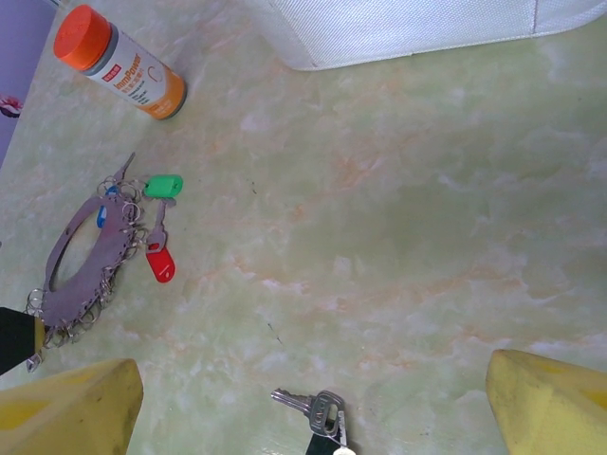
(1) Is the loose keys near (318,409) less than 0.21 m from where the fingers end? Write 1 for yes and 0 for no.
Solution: 1
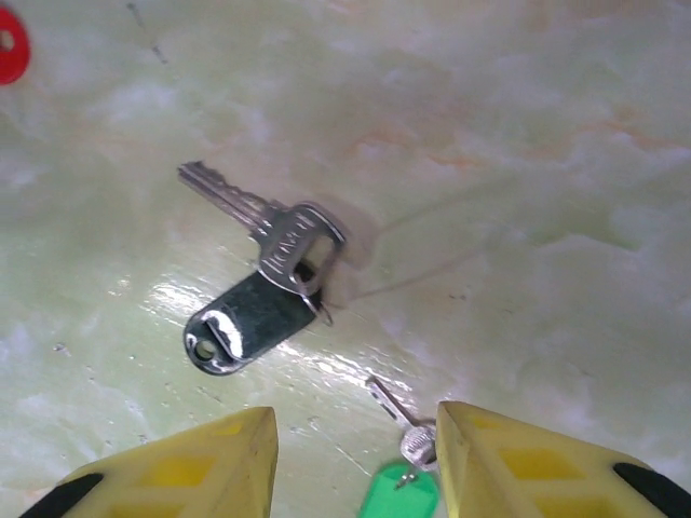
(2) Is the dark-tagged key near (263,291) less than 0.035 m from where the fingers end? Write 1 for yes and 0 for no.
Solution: 0
